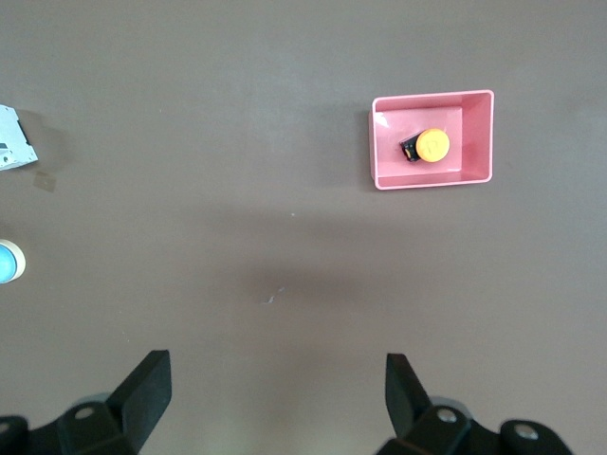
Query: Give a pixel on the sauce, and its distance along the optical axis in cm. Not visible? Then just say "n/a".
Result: n/a
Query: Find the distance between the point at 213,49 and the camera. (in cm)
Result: 48.0 cm.
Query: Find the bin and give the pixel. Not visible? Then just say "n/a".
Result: 479,134
